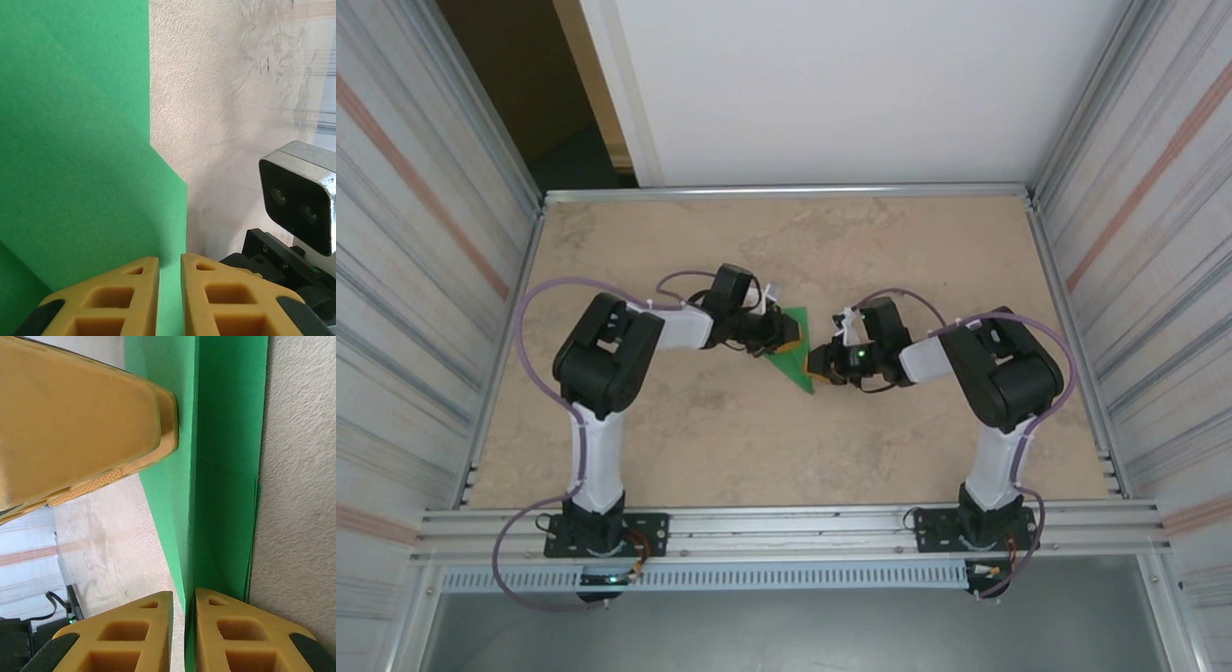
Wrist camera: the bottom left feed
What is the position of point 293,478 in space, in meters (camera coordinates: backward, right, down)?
(-0.063, 0.029, -0.006)

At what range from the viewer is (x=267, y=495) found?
0.071 meters

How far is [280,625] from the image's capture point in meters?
0.066

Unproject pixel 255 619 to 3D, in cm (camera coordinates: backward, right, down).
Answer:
(-7.0, 2.3, 3.0)

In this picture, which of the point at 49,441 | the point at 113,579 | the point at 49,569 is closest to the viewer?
the point at 49,441

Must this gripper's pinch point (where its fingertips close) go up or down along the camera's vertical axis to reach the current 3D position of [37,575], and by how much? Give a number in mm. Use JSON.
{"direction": "down", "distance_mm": 154}

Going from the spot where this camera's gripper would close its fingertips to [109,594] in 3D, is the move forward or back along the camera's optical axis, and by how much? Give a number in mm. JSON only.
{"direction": "forward", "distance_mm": 160}

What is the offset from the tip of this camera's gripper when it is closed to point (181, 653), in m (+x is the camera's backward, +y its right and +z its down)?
(-0.039, 0.001, 0.039)

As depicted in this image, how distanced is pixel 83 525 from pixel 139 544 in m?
0.176

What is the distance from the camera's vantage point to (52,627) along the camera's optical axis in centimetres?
44.5

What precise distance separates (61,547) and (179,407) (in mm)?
576

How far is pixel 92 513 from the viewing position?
0.873 feet

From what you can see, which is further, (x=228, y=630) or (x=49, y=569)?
(x=49, y=569)

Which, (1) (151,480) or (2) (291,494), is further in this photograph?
(1) (151,480)

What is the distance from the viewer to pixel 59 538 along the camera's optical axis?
0.610m

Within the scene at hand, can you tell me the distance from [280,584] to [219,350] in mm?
65

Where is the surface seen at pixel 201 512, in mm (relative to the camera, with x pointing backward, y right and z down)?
(-91, 11, 3)

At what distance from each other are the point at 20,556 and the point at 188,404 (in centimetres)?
74.0

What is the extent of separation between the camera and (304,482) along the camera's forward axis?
60mm

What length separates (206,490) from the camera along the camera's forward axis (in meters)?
0.088

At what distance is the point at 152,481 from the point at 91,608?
0.298 meters

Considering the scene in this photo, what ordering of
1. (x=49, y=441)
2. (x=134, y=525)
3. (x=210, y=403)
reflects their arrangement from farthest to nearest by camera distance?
1. (x=134, y=525)
2. (x=210, y=403)
3. (x=49, y=441)

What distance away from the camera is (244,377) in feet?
0.226

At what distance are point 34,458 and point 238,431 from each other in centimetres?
5.1

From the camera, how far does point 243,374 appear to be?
0.069 meters

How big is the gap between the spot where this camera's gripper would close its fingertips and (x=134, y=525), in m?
0.080
